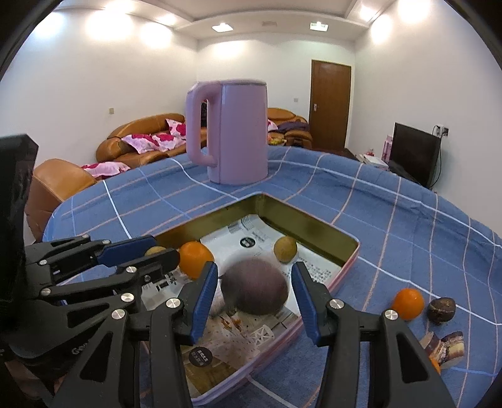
[request] In a re-render with exponential distance fog, which would show stronger contrast, the round dark brown fruit at column 253, row 287 or the orange at column 194, row 254?
[A] the orange [B] the round dark brown fruit
[reply] [B]
[request] If this were one lens of a stereo pair, which would show the smaller disparity between left and right images: the round dark brown fruit at column 253, row 287 or the orange at column 194, row 254?
[A] the round dark brown fruit [B] the orange
[reply] [B]
